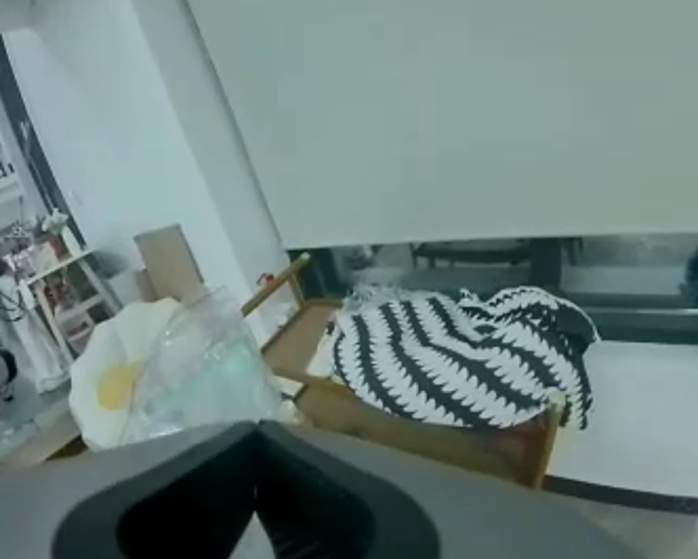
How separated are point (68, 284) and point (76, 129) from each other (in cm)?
103.8

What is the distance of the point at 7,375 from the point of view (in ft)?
0.45

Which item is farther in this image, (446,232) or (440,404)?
(446,232)

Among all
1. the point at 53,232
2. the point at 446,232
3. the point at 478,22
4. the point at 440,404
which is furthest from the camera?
the point at 53,232

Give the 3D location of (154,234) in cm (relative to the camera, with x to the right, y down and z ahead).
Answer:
(-99.6, -23.8, 143.6)

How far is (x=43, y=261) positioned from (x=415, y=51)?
2563 millimetres

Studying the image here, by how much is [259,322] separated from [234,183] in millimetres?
566

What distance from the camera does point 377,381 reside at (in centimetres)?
54.3

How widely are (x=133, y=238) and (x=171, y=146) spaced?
0.92 meters

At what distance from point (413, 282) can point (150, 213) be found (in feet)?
4.50

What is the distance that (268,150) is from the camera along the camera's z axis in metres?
1.07

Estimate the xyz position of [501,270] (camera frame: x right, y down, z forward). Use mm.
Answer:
(699, -40, 1465)

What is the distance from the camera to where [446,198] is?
0.87 m

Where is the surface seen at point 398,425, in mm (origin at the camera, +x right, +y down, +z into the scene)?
(137, 372, 802)

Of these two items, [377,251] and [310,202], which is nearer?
[310,202]

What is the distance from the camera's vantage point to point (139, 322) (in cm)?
152.2

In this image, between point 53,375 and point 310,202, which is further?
point 53,375

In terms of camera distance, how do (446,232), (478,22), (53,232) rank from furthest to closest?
1. (53,232)
2. (446,232)
3. (478,22)

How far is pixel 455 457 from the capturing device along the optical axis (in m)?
0.68

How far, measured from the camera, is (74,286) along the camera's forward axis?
63.10 inches

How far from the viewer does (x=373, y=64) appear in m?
0.76

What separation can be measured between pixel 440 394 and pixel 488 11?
770mm

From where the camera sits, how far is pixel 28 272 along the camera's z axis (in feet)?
4.83
